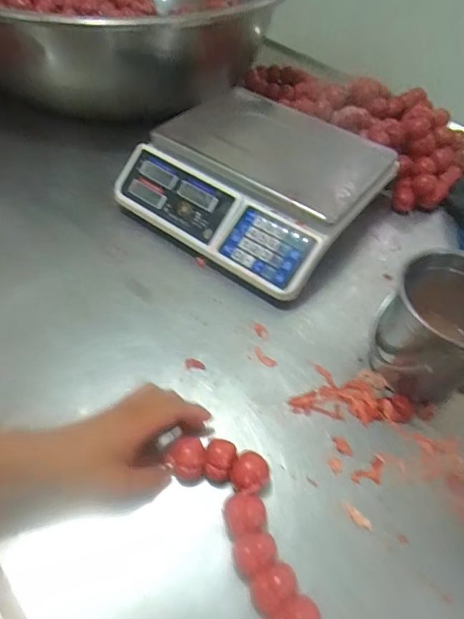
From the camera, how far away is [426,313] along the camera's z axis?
474 mm

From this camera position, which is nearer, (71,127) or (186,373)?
(186,373)

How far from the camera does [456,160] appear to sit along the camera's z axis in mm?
750

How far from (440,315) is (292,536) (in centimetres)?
28.1

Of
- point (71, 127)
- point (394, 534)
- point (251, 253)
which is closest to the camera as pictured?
point (394, 534)

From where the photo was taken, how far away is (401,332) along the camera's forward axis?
47.0cm

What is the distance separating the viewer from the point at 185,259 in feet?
2.00

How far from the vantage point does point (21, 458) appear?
0.35m

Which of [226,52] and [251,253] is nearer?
[251,253]

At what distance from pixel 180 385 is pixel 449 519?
30.7 centimetres

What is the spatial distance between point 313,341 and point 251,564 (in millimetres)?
262

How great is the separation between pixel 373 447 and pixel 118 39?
27.11 inches

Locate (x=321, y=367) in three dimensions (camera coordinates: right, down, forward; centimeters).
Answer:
(10.7, 7.0, 50.8)

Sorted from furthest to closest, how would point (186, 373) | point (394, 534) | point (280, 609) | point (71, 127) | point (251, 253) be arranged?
point (71, 127) → point (251, 253) → point (186, 373) → point (394, 534) → point (280, 609)

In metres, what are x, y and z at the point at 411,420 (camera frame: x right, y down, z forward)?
(0.204, 0.126, 0.479)

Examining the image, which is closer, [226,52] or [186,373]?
[186,373]

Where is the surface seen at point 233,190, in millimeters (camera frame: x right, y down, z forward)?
(3, -167, 591)

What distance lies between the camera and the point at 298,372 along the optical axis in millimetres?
505

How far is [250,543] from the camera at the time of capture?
366 millimetres

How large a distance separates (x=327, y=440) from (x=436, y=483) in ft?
0.38

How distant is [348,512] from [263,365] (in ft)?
0.59

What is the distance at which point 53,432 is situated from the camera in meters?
0.37

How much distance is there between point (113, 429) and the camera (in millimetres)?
382
